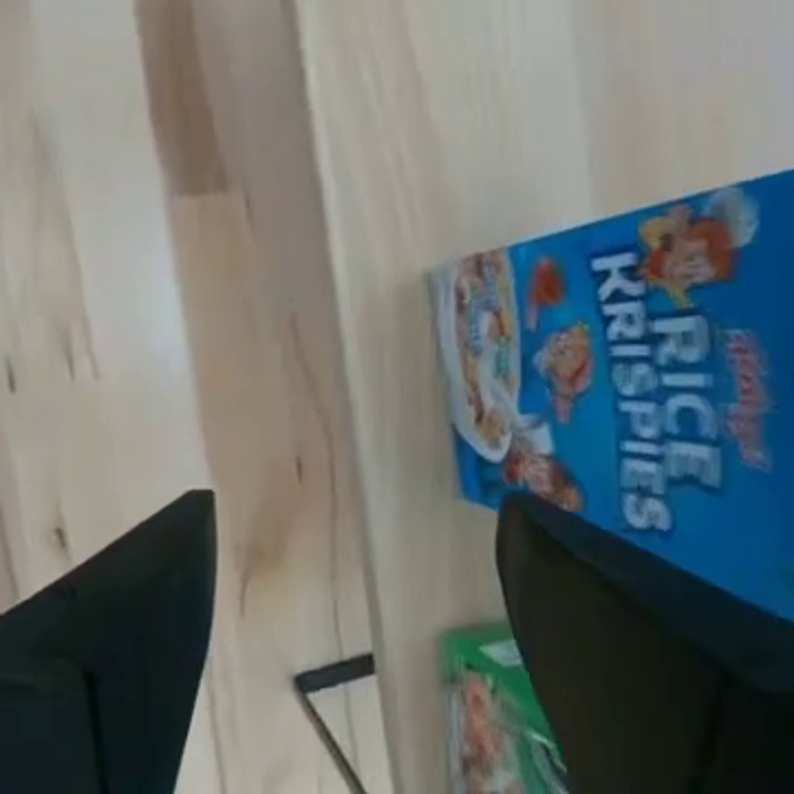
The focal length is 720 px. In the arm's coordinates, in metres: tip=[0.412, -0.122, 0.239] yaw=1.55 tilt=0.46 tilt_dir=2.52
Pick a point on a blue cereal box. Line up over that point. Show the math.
Blue cereal box: pixel (713, 351)
Going straight down, the gripper lands at: (181, 446)
Error right in the picture ≈ 0.060 m
Error up in the picture ≈ 0.027 m
Picture right, in the arm's axes = (cos(yaw), sin(yaw)) = (cos(1.55), sin(1.55)) = (0.021, 1.000)
Picture up, in the arm's axes = (-sin(yaw), cos(yaw)) = (-1.000, 0.021)
Move = error right × picture right + error up × picture up = 0.060 × (0.021, 1.000) + 0.027 × (-1.000, 0.021) = (-0.026, 0.061) m
Goal = tip + move = (0.412, -0.122) + (-0.026, 0.061) = (0.386, -0.061) m
Distance to move = √((-0.026)² + 0.061²) = 0.066 m
Lined up to begin with (within 0.02 m)? 0.066 ≥ 0.02, so no
